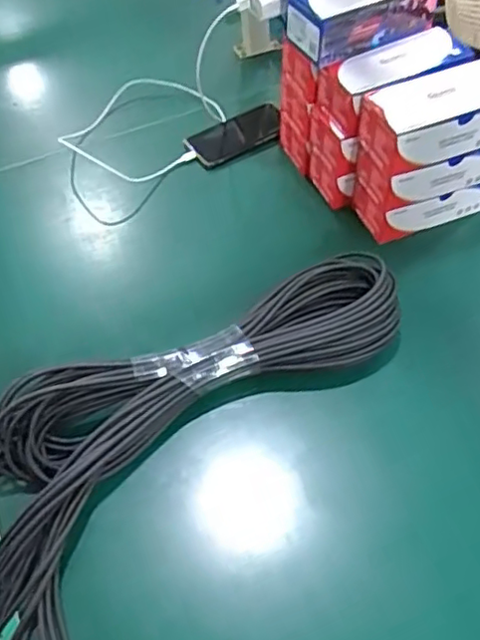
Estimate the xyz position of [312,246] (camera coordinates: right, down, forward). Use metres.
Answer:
(0.099, -0.101, 0.851)

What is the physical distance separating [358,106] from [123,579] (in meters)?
0.58

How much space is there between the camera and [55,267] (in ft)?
2.83

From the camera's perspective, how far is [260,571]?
61.0 centimetres

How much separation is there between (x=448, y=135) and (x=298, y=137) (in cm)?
23.0

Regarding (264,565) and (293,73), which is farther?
(293,73)

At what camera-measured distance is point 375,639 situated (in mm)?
558

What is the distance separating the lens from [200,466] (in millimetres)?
655

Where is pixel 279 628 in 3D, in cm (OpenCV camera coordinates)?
(3.7, 29.0, 57.4)

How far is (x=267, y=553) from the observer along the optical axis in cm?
62.1

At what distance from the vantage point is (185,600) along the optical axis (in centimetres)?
58.9

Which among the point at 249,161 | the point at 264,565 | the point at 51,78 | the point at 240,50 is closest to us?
the point at 264,565

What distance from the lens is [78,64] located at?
120.3 cm

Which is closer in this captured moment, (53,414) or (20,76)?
(53,414)

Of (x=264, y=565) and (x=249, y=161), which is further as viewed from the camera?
(x=249, y=161)

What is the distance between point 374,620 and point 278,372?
263mm

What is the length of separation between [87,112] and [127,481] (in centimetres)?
87.0

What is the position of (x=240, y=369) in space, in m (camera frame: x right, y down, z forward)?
(0.001, 0.054, 0.673)

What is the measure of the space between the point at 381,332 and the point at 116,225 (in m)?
0.40

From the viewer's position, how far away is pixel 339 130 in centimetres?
77.3

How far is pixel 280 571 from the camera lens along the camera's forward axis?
2.000 ft

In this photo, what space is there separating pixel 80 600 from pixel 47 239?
0.49m

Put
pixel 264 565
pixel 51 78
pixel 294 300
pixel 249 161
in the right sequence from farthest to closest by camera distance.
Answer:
pixel 51 78
pixel 249 161
pixel 294 300
pixel 264 565
